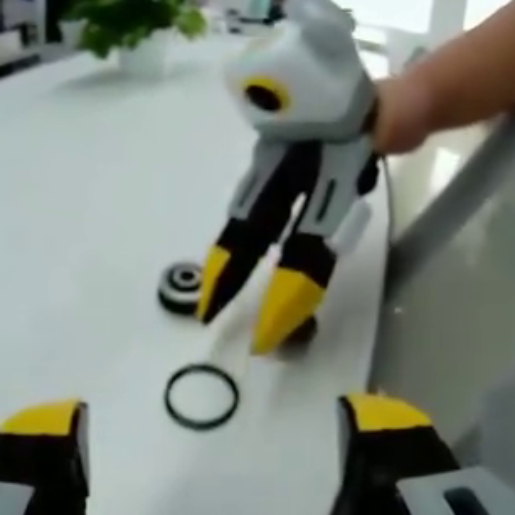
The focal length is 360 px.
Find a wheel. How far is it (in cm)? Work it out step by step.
Location: (180, 281)
Endpoints: (180, 263), (180, 315)
Span in the image = 315 − 263 = 52 px
Real span ≈ 3.9 cm
Depth = focal length × real span ÷ span in the image = 360 × 3.9 ÷ 52 = 27.0 cm
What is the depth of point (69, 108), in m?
0.653
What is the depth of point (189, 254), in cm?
31.0
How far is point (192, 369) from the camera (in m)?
0.221
